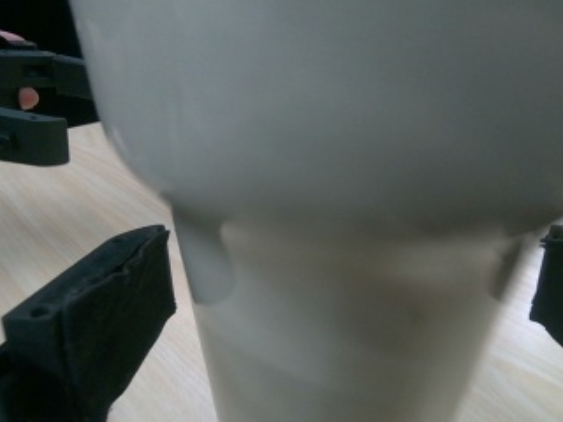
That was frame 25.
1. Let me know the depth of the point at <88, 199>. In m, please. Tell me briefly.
Depth: 0.331 m.
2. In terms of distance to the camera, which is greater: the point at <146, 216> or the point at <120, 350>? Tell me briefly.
The more distant is the point at <146, 216>.
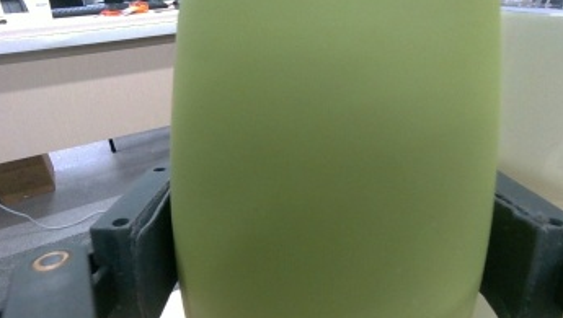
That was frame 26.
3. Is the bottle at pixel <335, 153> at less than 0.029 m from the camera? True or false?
False.
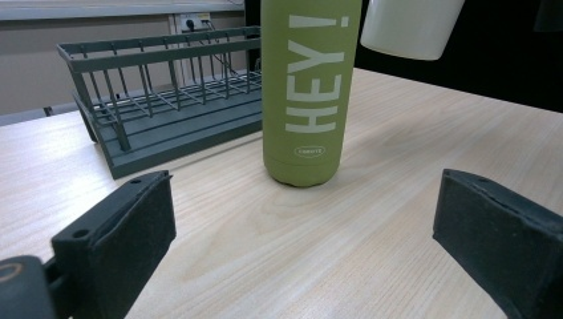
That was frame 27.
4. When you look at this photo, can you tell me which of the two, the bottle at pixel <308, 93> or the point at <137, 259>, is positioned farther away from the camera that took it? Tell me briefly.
Farther: the bottle at pixel <308, 93>
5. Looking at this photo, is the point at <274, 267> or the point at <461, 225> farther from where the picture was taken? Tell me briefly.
The point at <274, 267> is deeper.
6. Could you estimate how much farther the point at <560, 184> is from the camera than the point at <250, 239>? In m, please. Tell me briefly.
Around 0.059 m deeper.
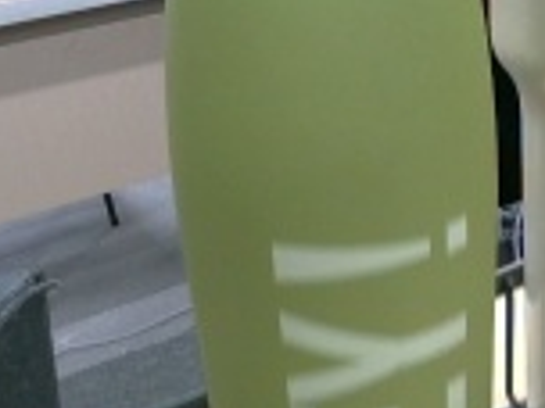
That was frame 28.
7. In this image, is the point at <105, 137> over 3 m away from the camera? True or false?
False.
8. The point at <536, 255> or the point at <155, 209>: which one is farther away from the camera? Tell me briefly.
The point at <155, 209>.
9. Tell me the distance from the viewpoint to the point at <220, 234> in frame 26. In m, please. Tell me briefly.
I'd say 0.063 m.
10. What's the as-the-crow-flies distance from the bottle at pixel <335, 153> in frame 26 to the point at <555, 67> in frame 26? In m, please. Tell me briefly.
Approximately 0.082 m.
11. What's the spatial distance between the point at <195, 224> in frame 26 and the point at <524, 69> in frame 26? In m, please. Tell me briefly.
About 0.100 m, straight-line.
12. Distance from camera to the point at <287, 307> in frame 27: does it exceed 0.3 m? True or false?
False.
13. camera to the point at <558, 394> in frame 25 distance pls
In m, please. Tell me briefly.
The point at <558, 394> in frame 25 sits about 0.171 m away.
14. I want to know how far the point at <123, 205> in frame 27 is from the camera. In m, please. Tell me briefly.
The camera is 0.071 m from the point at <123, 205> in frame 27.
